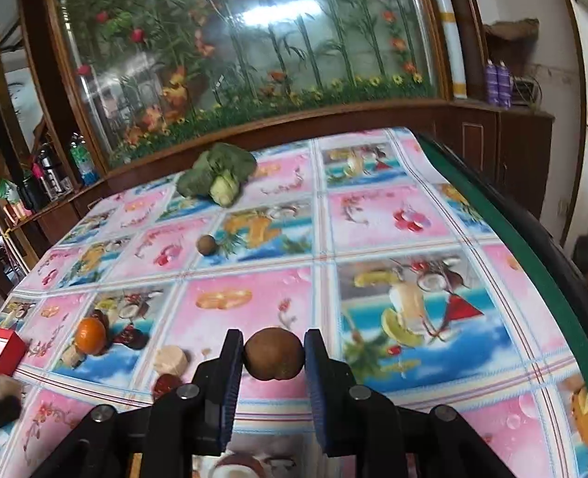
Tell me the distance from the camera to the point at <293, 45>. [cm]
~104.5 cm.
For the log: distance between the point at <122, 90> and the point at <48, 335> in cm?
~133.0 cm.
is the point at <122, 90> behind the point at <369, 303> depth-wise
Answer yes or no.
Yes.
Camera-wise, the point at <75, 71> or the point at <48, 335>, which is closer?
The point at <48, 335>.
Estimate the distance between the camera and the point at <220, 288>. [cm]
~25.0 cm.
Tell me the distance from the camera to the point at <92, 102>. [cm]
~110.5 cm.
